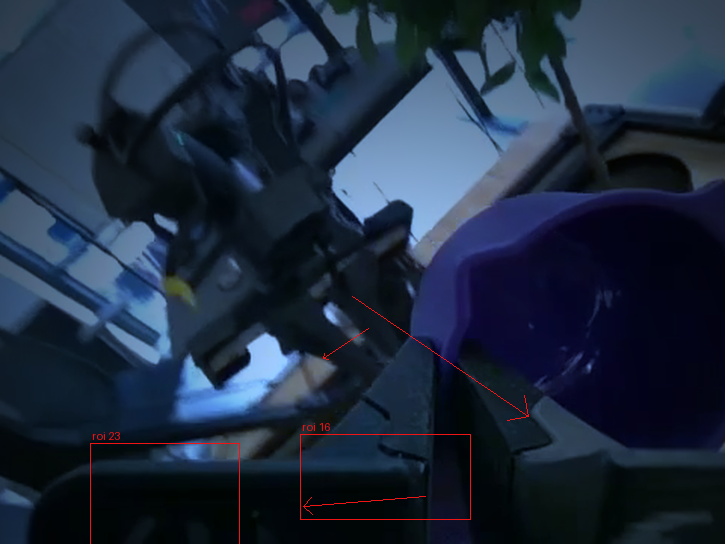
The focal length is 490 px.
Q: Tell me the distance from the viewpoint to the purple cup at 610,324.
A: The camera is 137 mm from the purple cup at 610,324.
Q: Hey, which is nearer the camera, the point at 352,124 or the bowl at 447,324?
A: It looks like the bowl at 447,324 is nearer.
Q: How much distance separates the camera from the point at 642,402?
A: It's 128 mm away.
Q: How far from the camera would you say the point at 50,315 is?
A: 3093 mm.
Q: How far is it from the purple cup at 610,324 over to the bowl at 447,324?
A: ~70 mm
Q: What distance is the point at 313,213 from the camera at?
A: About 300 mm.
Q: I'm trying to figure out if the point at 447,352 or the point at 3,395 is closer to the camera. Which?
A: That would be the point at 447,352.
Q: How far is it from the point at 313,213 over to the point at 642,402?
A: ~214 mm
